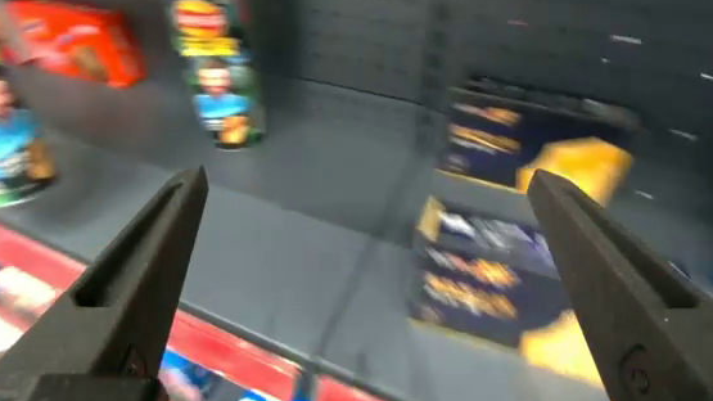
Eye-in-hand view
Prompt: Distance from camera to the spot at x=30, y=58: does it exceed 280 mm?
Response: yes

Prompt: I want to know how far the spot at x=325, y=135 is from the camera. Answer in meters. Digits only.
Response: 0.506

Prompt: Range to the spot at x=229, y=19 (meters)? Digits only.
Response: 0.396

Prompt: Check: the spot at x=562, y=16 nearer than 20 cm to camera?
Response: no

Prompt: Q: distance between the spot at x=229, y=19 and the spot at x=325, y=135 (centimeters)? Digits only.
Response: 16.7

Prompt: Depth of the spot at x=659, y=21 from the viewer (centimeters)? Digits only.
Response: 36.9

